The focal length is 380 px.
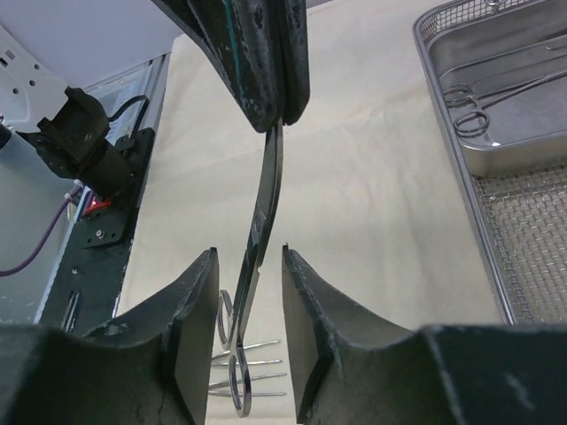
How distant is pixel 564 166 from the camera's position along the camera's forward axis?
0.313 metres

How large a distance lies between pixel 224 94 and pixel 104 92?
12.06 inches

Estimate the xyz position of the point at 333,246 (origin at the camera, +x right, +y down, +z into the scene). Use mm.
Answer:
(44, 31, 348)

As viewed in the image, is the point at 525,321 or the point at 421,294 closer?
the point at 525,321

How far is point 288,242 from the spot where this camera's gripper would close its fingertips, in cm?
22.1

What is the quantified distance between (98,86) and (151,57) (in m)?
0.129

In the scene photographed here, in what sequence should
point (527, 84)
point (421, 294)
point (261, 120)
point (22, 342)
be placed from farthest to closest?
point (527, 84) > point (421, 294) > point (261, 120) > point (22, 342)

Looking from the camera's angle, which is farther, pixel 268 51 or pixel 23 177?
pixel 23 177

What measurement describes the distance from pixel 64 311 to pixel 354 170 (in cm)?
36.4

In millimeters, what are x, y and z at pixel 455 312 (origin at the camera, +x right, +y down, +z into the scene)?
(122, 72, 283)

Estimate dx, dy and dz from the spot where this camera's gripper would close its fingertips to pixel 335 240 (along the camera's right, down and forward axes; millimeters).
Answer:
(60, 8, 202)

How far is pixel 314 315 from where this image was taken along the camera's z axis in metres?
0.083

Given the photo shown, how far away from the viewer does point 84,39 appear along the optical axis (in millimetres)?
670

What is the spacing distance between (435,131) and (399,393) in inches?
14.81

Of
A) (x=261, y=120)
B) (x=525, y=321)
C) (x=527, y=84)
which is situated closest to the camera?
(x=261, y=120)

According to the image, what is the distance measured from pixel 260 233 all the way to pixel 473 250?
24.0 centimetres

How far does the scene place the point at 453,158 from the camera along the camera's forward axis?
0.282 metres

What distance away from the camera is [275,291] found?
0.345 meters

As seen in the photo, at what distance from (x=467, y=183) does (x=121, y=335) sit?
25.5 centimetres

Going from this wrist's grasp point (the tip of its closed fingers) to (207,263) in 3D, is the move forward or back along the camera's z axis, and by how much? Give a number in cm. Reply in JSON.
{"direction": "back", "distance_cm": 2.8}

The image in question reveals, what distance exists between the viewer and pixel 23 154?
2.266 feet

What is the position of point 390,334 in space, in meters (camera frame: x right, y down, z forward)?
(0.019, 0.021, 0.069)

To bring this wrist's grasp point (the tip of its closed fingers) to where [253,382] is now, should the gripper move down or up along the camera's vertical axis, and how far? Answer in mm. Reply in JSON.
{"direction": "down", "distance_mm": 119}

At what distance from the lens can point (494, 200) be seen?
1.043ft

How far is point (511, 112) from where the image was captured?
35.2 cm

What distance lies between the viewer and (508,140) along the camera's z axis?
33.8 cm
